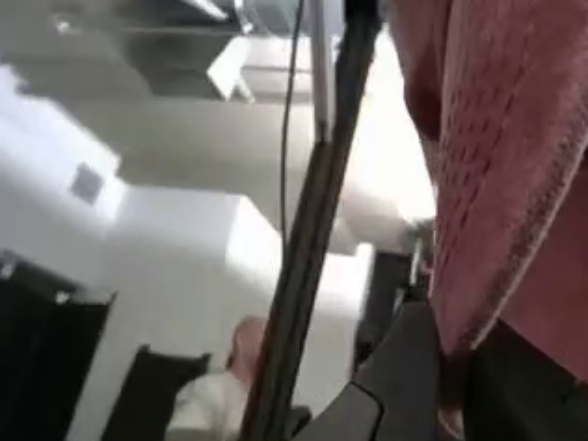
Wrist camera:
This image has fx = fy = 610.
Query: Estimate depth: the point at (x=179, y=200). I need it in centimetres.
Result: 390.9 centimetres
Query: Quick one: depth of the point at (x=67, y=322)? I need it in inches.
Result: 124.5 inches
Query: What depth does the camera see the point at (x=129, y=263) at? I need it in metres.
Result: 3.785 metres
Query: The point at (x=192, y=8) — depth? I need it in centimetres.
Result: 233.6 centimetres
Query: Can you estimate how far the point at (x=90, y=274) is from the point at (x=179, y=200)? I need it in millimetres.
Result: 666 millimetres
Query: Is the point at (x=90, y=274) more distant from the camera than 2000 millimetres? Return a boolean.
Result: True
